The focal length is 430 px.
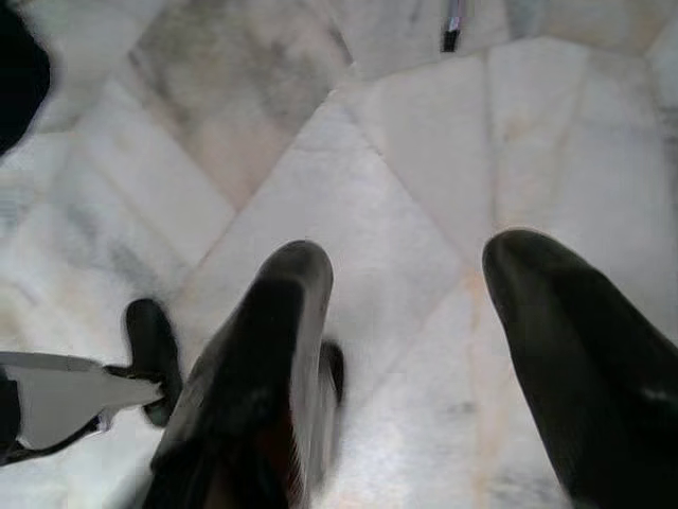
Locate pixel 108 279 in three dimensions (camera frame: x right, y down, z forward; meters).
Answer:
(-0.344, 0.045, 0.630)

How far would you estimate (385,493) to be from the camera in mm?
608

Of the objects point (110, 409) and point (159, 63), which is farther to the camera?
point (159, 63)

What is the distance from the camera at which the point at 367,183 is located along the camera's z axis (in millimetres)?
616

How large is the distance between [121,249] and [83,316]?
115mm

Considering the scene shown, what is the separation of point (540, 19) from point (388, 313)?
473 mm

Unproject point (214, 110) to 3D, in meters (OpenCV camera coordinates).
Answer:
(-0.185, -0.202, 0.625)

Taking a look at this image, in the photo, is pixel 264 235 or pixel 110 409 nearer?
pixel 110 409

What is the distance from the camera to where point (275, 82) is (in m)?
0.622

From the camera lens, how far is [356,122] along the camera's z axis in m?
0.618

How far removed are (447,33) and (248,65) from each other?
291 mm

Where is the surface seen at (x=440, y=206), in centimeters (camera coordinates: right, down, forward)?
(14.2, -6.1, 61.3)

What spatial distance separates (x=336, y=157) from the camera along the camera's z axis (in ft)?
2.029

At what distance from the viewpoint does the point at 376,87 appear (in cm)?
61.7

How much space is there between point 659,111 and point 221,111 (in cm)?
62.5

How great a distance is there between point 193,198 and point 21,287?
0.292 meters

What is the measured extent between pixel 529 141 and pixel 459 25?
19.4cm

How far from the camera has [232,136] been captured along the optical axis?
0.623 m

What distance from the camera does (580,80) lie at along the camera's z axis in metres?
0.610

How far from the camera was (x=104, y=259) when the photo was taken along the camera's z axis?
2.067ft
